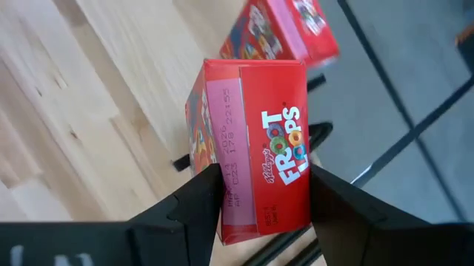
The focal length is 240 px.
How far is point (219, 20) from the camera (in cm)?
28.9
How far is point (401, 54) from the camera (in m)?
1.822
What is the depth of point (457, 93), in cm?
198.6
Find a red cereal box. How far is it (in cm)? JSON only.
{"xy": [247, 104], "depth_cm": 8.8}
